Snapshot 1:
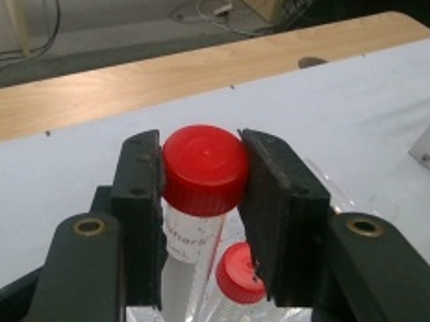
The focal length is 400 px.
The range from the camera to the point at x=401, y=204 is 36.9 centimetres.
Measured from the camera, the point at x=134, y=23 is 184.8 centimetres away.
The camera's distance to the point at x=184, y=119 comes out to 39.2 centimetres.
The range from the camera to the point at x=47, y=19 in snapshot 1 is 174.7 centimetres.
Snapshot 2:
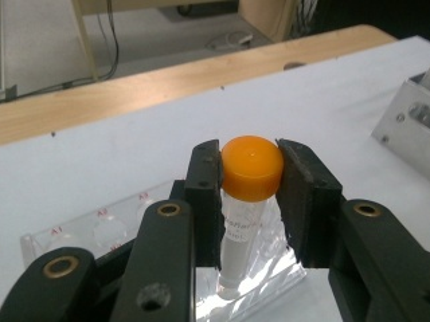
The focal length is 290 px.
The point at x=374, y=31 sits 56.8 centimetres from the camera.
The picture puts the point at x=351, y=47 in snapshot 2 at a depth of 51.3 centimetres.
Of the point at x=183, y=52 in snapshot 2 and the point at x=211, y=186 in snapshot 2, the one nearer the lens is the point at x=211, y=186 in snapshot 2.
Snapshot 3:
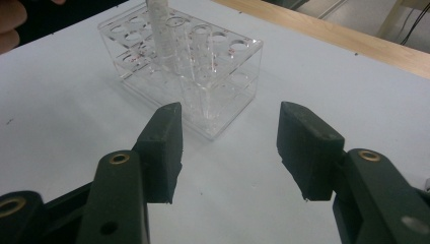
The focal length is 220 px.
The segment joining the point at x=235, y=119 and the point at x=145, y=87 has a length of 11.9 centimetres.
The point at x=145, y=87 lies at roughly 27.2 centimetres from the camera.
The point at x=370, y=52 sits 34.3 centimetres from the camera.
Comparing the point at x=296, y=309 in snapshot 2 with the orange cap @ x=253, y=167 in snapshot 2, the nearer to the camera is the orange cap @ x=253, y=167 in snapshot 2.
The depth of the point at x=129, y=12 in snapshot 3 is 39.6 centimetres.
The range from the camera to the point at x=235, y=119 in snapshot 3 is 24.1 centimetres.
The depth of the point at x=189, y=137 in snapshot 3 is 22.8 centimetres.
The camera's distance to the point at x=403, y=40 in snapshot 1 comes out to 63.1 centimetres.
